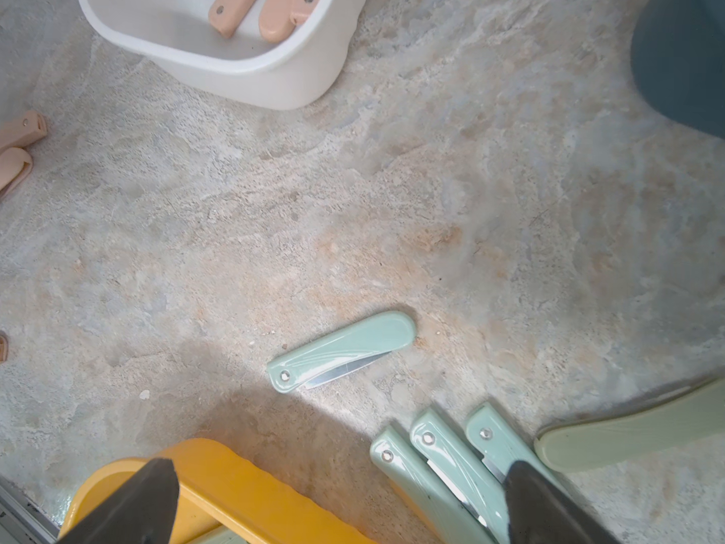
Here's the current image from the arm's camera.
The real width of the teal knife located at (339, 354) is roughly 2.7 cm.
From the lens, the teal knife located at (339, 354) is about 21.5 cm away.
